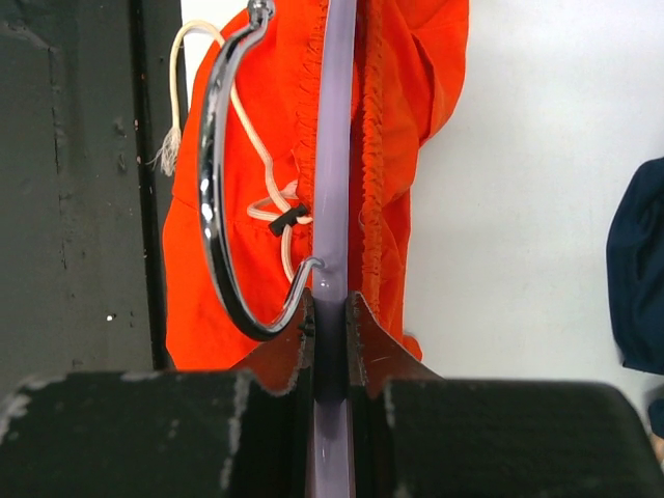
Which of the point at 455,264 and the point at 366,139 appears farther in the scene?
the point at 455,264

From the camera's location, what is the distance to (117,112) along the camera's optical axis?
1.056 feet

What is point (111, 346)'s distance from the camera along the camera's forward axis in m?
0.323

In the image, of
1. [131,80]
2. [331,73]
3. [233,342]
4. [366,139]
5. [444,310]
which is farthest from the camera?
[444,310]

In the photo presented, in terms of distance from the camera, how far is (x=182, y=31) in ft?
1.085

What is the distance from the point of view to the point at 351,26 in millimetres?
153

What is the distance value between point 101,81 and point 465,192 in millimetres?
322

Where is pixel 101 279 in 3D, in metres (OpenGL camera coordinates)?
(-0.188, -0.022, -0.321)

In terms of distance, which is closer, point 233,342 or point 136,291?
point 233,342

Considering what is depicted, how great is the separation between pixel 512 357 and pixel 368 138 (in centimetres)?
29.5

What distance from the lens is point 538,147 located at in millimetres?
388

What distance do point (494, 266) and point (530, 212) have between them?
0.064m

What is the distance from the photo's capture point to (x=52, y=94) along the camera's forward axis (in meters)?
0.312

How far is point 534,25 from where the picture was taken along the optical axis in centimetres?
38.5

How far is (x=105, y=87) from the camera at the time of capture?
0.320 m

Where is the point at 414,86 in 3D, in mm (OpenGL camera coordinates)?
(51, 109, -266)

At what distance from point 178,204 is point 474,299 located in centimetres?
27.0
